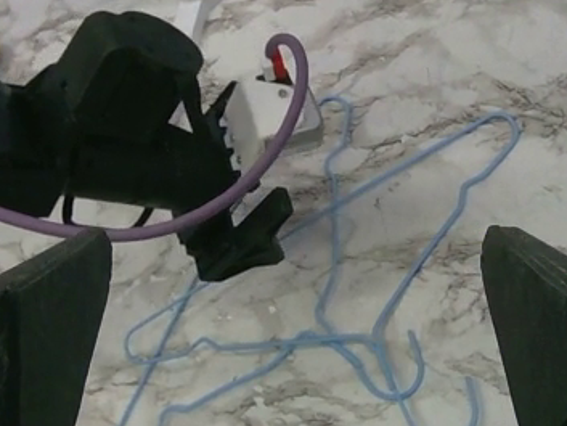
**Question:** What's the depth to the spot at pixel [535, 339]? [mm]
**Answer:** approx. 114 millimeters

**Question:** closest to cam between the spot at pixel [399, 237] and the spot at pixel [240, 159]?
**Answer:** the spot at pixel [240, 159]

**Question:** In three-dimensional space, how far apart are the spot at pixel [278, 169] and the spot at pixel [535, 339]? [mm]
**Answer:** approx. 507 millimeters

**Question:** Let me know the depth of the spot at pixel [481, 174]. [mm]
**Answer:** approx. 531 millimeters

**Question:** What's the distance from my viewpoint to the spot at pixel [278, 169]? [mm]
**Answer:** approx. 615 millimeters

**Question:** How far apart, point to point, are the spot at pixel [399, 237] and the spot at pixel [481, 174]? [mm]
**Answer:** approx. 88 millimeters

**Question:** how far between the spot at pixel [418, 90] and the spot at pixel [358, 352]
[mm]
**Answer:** approx. 243 millimeters

